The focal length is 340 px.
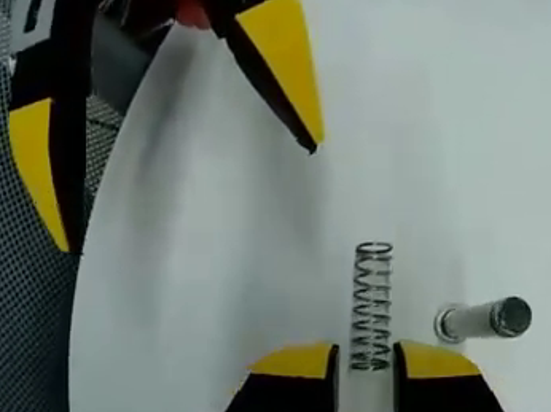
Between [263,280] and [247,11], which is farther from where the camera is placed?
[263,280]

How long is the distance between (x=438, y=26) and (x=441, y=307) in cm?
18.1

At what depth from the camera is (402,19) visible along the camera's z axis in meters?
0.19

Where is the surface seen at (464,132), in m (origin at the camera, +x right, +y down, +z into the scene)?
(0.095, -0.038, 0.150)

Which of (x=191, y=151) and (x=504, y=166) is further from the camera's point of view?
(x=191, y=151)

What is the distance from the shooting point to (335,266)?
0.460 ft

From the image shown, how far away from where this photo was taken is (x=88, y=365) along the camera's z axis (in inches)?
5.90

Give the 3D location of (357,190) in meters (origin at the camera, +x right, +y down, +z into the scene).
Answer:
(0.037, -0.007, 0.151)

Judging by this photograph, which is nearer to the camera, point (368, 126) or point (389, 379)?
point (389, 379)

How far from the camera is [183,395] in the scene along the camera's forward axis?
0.13m

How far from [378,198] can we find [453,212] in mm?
35

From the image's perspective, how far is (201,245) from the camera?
0.16 m

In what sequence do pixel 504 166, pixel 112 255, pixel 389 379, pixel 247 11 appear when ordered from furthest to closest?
1. pixel 112 255
2. pixel 504 166
3. pixel 389 379
4. pixel 247 11

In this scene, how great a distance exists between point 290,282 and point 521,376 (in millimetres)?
110

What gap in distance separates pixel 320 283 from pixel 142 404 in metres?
0.11

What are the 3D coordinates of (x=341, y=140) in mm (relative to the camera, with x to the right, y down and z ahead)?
(32, -33, 163)

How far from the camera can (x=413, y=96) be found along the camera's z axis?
16.5 cm

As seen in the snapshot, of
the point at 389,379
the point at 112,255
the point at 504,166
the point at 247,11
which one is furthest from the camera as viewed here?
the point at 112,255

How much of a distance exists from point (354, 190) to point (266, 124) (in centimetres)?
6.0

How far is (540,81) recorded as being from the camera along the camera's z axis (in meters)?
0.15

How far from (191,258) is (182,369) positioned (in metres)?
0.05

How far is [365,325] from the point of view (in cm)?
12.7

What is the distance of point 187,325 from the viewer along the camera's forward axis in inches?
5.72
